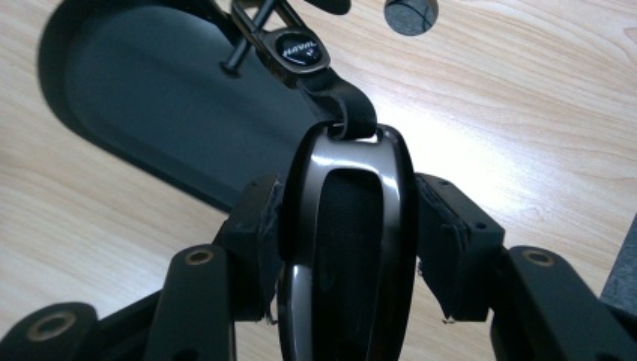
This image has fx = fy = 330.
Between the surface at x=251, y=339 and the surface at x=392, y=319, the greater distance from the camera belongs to the surface at x=251, y=339.
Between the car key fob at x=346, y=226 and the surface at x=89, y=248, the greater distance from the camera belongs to the surface at x=89, y=248.
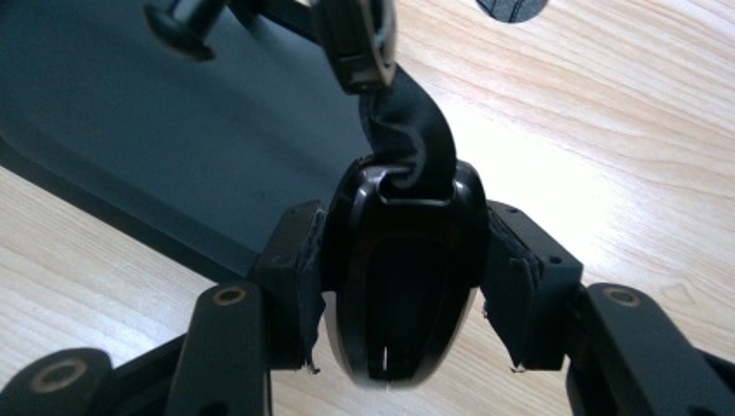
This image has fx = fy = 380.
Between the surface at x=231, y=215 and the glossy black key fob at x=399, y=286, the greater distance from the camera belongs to the surface at x=231, y=215.
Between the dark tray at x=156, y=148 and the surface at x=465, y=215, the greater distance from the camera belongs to the dark tray at x=156, y=148.
